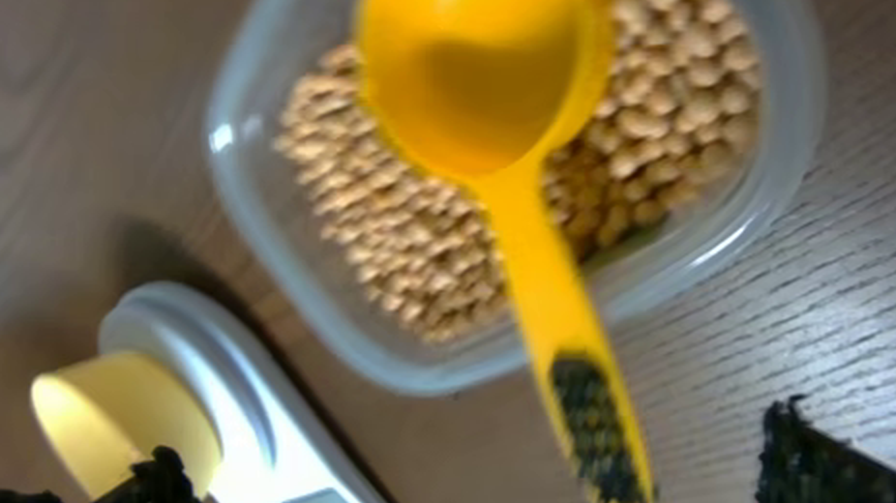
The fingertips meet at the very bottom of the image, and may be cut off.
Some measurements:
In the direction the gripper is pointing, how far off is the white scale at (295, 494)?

~217 mm.

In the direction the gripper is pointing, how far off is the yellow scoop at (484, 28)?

~98 mm.

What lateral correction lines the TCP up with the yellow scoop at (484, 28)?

Right 7 mm.

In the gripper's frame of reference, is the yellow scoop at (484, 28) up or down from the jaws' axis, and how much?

Up 60 mm.

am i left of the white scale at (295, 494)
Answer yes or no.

No.

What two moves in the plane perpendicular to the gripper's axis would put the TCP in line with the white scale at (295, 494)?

Left 99 mm and down 214 mm.

